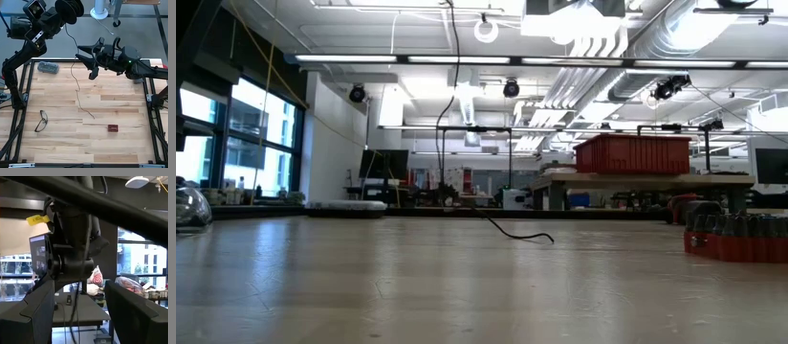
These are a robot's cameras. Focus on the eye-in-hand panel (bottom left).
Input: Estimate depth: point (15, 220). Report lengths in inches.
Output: It's 112.2 inches away.
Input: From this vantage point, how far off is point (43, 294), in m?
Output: I'd estimate 0.077 metres.
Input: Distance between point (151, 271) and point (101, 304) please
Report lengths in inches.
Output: approx 67.6 inches
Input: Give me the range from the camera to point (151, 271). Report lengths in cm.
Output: That's 391.2 centimetres.
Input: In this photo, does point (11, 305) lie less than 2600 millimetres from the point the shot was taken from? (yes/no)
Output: yes
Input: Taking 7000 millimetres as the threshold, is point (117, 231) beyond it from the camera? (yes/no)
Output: no
